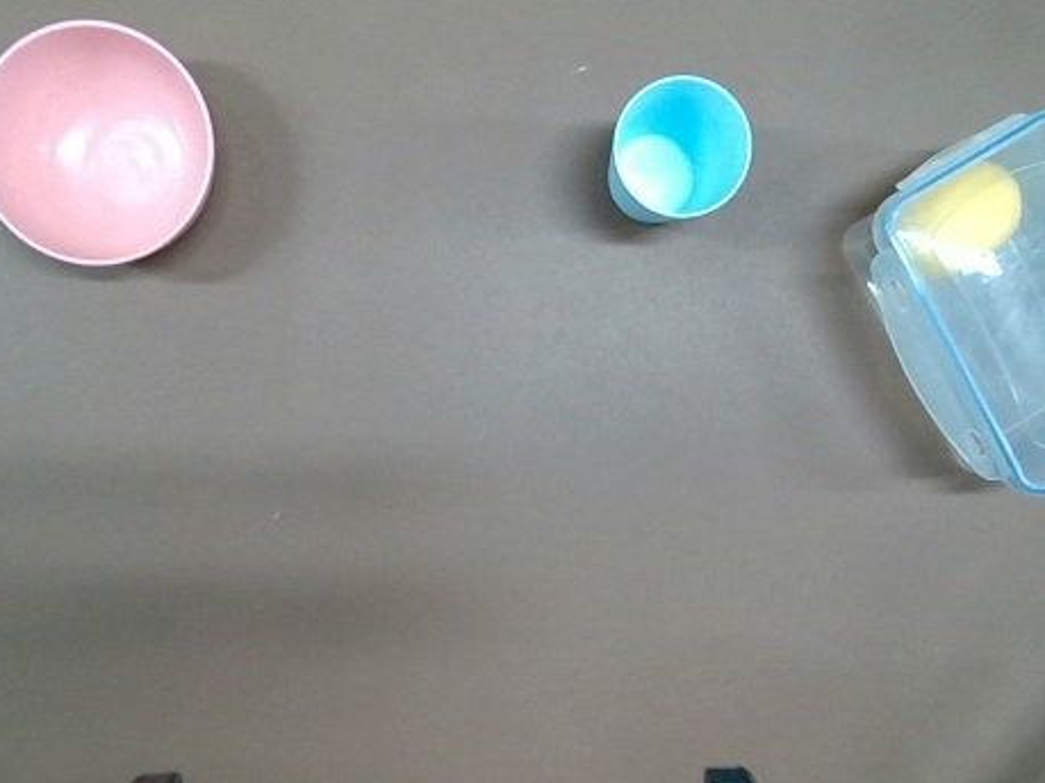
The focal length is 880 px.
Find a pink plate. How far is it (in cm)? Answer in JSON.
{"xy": [87, 117], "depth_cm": 52.7}
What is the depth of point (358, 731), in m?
0.592
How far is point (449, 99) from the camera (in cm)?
55.4
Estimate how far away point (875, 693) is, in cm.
60.6
